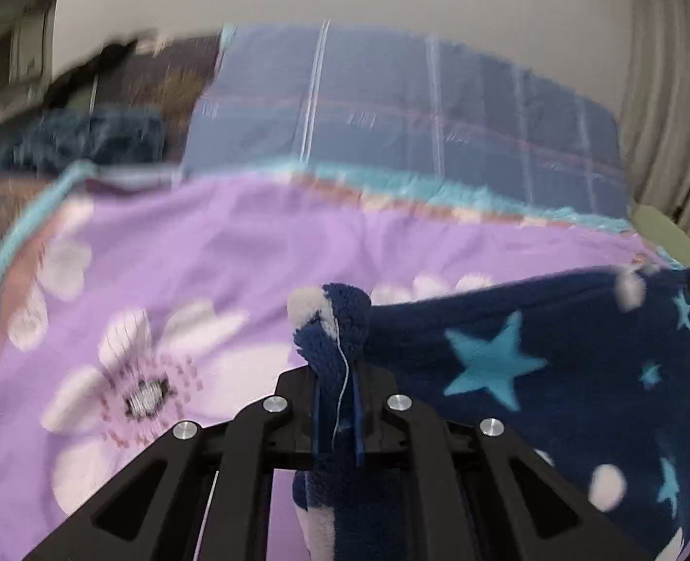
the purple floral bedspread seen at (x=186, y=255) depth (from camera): 32.3 centimeters.
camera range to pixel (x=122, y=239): 30.2 centimeters.
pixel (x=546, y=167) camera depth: 72.6 centimeters.
